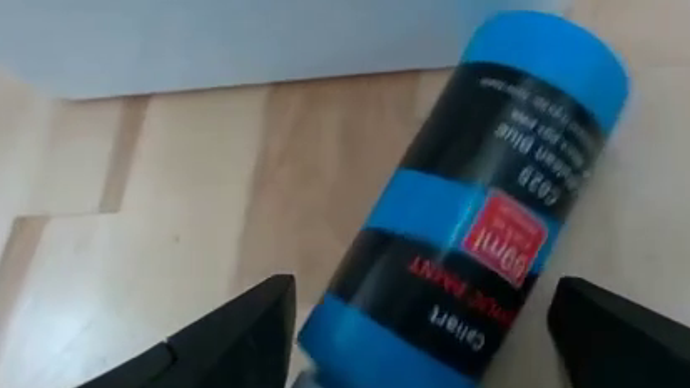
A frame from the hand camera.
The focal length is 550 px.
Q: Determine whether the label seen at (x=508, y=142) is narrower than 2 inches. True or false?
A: true
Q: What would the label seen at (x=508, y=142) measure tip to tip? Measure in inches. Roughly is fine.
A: 2 inches
